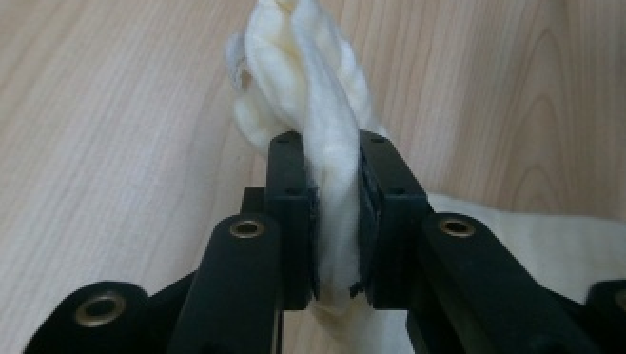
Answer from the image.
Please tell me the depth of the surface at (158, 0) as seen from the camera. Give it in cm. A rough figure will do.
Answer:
19 cm
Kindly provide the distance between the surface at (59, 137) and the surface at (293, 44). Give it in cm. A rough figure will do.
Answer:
11 cm
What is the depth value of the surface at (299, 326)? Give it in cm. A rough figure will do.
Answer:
15 cm
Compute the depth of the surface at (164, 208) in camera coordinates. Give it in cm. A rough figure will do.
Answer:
16 cm
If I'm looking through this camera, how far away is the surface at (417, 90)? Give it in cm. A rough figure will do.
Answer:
19 cm
